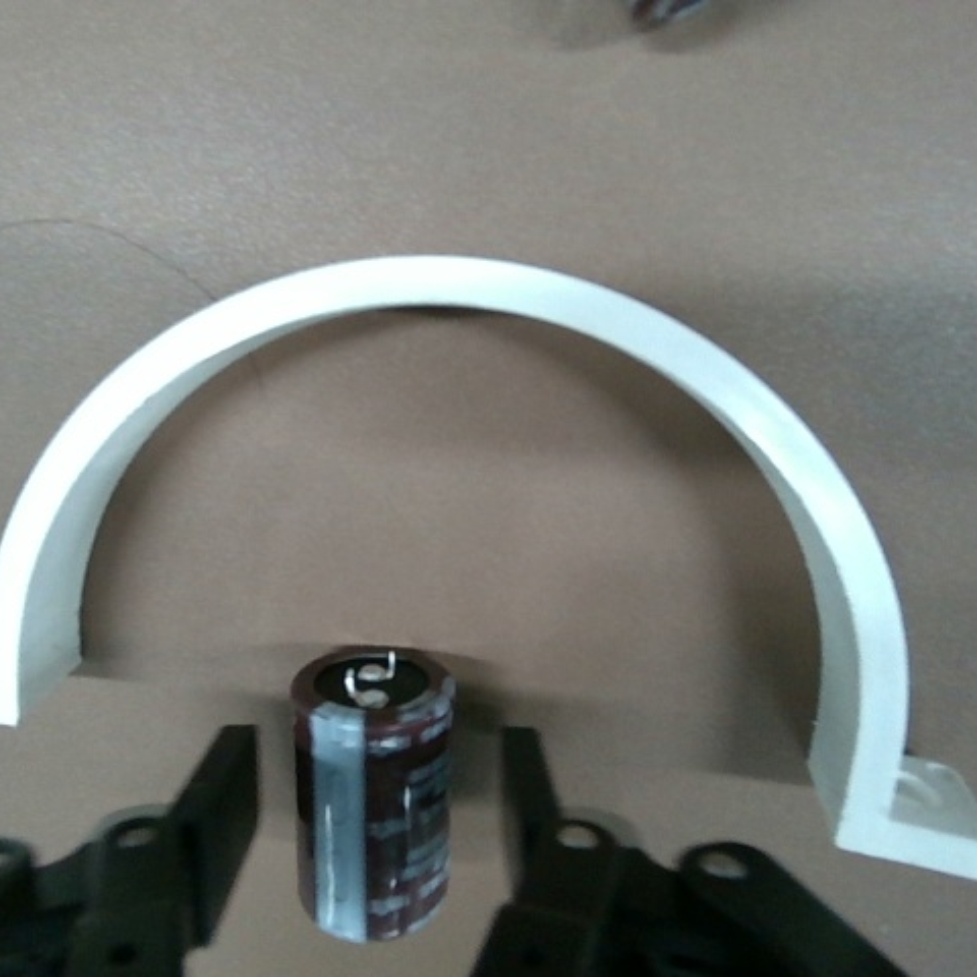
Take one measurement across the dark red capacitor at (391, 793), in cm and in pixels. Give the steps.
True span ~ 2.7 cm
Opposite edges: (298, 793), (448, 793)
Span in pixels = 448 - 298 = 150 px
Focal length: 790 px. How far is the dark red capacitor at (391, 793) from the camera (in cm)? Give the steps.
Depth = focal length * true span / span in pixels = 790 * 2.7 / 150 = 14.2 cm
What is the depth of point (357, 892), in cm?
14.0
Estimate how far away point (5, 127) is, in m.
0.14
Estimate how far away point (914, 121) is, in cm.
12.7
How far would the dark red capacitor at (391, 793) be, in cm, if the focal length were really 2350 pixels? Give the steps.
Depth = focal length * true span / span in pixels = 2350 * 2.7 / 150 = 42.3 cm
